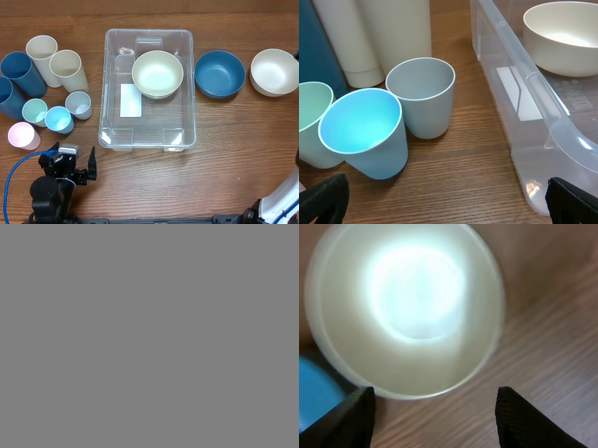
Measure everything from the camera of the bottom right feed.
Q: State the distance between the gripper fingertips and the white bowl located at x=404, y=298.
Options: 88.7 centimeters | 18.5 centimeters | 40.5 centimeters | 194.3 centimeters
A: 18.5 centimeters
